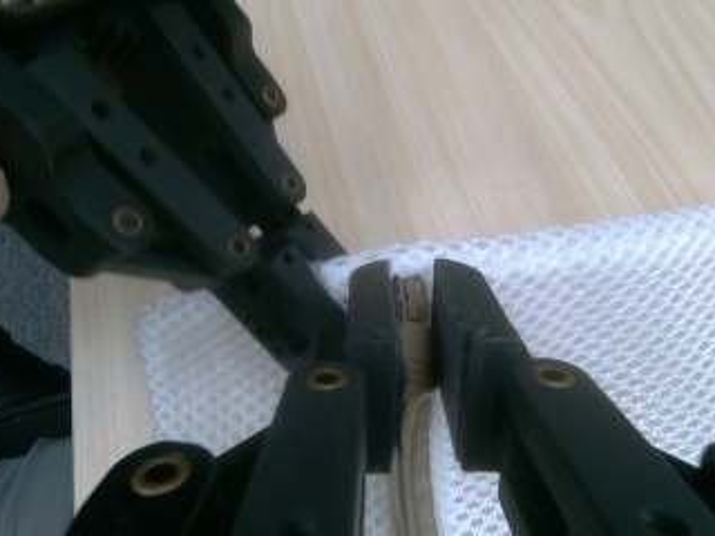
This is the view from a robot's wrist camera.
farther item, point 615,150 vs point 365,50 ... point 365,50
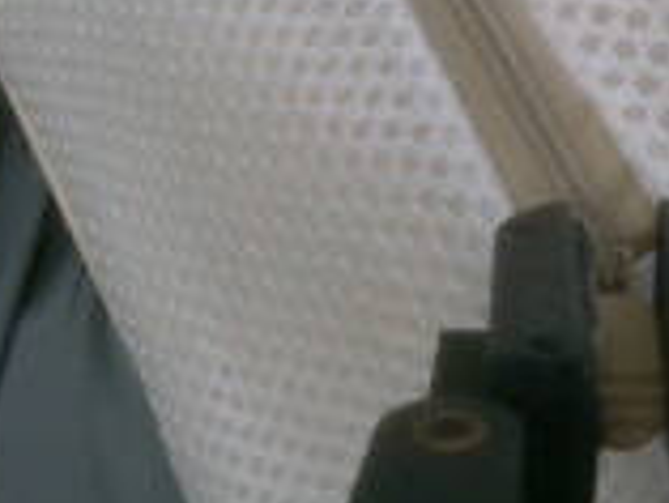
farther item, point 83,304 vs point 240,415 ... point 83,304
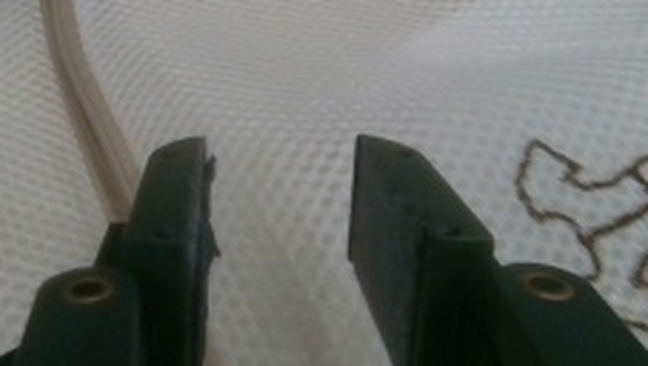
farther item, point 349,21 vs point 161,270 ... point 349,21
